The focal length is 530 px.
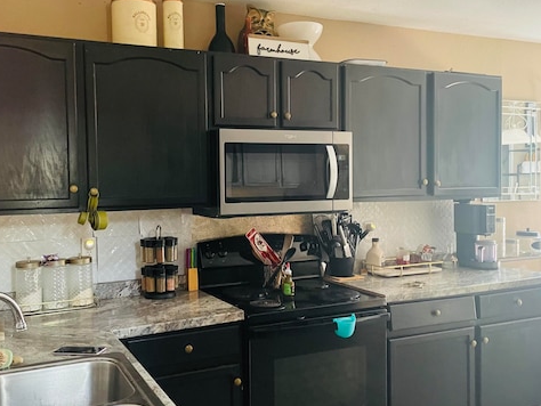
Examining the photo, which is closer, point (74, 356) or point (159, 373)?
point (74, 356)

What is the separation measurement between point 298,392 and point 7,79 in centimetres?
190

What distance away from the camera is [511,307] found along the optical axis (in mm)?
3184

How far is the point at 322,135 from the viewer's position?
9.10ft

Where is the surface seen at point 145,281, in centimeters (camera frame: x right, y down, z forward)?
(-64, 40, 269)

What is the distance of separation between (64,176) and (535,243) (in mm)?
3328

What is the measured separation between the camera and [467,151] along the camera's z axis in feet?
11.0

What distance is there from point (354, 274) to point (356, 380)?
779mm

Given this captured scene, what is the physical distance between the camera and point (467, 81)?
11.0ft

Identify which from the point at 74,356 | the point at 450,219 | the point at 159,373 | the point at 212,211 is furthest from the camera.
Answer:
the point at 450,219

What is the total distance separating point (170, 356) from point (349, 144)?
4.64 feet

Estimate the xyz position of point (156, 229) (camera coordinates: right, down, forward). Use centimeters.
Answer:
(-61, 14, 284)

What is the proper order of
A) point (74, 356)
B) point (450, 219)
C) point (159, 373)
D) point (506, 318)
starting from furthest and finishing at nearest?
point (450, 219), point (506, 318), point (159, 373), point (74, 356)

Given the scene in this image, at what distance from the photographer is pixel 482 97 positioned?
3408 millimetres

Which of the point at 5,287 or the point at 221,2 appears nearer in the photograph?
the point at 5,287

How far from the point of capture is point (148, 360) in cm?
219

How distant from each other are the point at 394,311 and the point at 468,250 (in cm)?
102

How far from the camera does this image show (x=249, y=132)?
2.58 m

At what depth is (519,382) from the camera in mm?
3246

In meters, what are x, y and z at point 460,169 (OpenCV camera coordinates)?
(1.16, -0.21, 3.34)

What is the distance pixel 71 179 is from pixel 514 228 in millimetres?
3302

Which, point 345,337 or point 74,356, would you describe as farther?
point 345,337

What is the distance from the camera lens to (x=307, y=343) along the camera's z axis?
2524mm
